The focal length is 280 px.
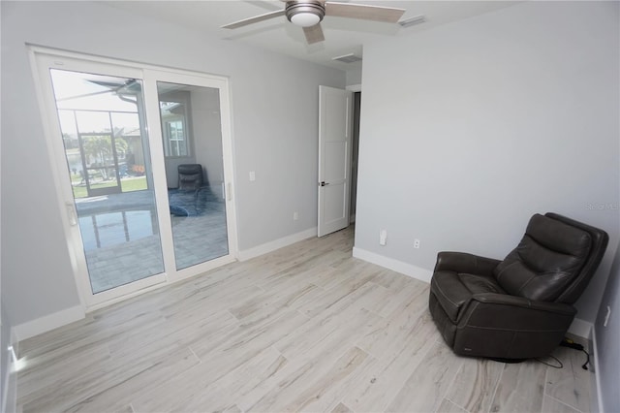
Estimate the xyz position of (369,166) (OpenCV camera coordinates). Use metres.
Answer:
(0.75, -0.50, 3.48)

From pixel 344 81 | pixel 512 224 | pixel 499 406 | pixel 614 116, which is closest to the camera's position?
pixel 499 406

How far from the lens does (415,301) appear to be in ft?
9.25

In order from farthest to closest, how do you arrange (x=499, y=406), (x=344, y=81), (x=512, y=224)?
(x=344, y=81), (x=512, y=224), (x=499, y=406)

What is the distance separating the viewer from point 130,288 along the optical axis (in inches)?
114

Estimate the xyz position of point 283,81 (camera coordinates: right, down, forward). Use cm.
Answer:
(-36, -169, 376)

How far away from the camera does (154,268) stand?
10.2ft

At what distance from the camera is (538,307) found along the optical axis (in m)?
1.89

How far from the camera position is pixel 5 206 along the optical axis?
2.08 meters

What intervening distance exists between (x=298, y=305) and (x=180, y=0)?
2853mm

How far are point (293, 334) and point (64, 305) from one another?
2.04 metres

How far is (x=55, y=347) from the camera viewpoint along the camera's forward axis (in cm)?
220

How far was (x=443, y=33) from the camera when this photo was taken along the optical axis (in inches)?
106

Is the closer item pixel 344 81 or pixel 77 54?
pixel 77 54

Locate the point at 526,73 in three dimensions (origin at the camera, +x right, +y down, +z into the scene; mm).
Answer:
(1824, -1122, 2336)

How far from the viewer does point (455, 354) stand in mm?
2146

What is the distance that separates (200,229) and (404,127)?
2779 millimetres

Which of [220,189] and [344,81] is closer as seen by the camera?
[220,189]

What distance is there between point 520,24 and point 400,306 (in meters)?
2.68

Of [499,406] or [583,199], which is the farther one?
[583,199]

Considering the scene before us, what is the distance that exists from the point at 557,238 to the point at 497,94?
1.33 m

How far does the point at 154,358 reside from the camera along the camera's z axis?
6.93ft

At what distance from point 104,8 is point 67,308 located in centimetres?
259
